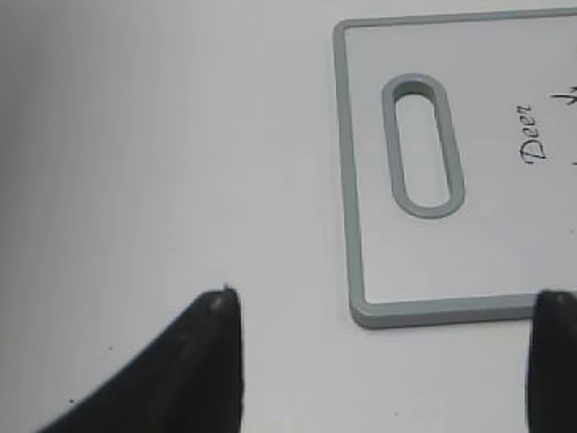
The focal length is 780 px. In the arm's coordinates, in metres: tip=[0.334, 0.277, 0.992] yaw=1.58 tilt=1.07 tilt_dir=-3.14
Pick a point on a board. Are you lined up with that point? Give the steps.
Board: at (493, 246)
Spot straight below the gripper: below the image
Gap right in the image ≈ 0.066 m
Gap up in the image ≈ 0.175 m
Image right, in the arm's axes = (cos(yaw), sin(yaw)) = (cos(1.58), sin(1.58)) = (-0.009, 1.000)
Image up, in the arm's axes = (-sin(yaw), cos(yaw)) = (-1.000, -0.009)
Move = gap right × image right + gap up × image up = 0.066 × (-0.009, 1.000) + 0.175 × (-1.000, -0.009) = (-0.176, 0.064) m
Target = tip + move = (0.334, 0.277) + (-0.176, 0.064) = (0.158, 0.341) m
Distance to move = √((-0.176)² + 0.064²) = 0.187 m
Lined up (within 0.02 m)? 0.187 ≥ 0.02, so no
